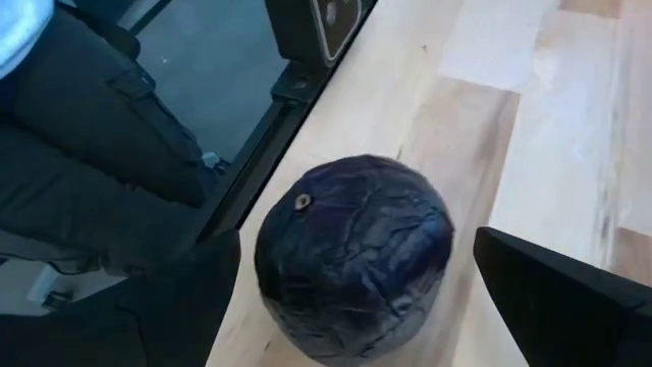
Q1. Quick one: fingertip distance to the dark purple round fruit at (354, 245)?
A. 46 mm B. 18 mm C. 29 mm
A1. C

